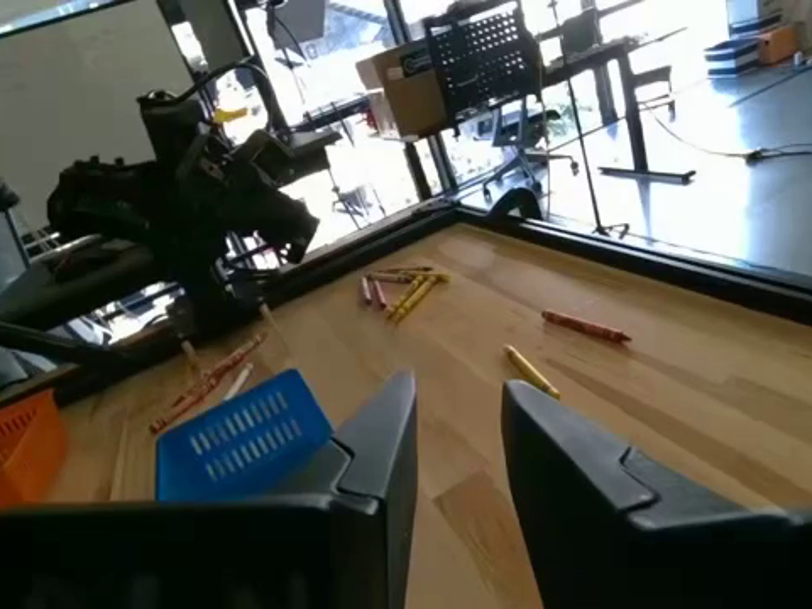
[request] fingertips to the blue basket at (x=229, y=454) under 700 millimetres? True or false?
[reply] True.
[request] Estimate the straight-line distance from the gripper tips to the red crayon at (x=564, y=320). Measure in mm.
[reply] 386 millimetres.
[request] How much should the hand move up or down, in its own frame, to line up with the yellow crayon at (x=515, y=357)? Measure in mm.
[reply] 142 millimetres down.
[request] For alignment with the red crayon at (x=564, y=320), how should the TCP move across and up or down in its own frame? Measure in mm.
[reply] 114 millimetres right, 124 millimetres down.
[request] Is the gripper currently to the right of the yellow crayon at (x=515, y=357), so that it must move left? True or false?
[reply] False.
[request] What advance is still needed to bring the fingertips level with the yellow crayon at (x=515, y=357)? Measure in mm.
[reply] 310 millimetres.
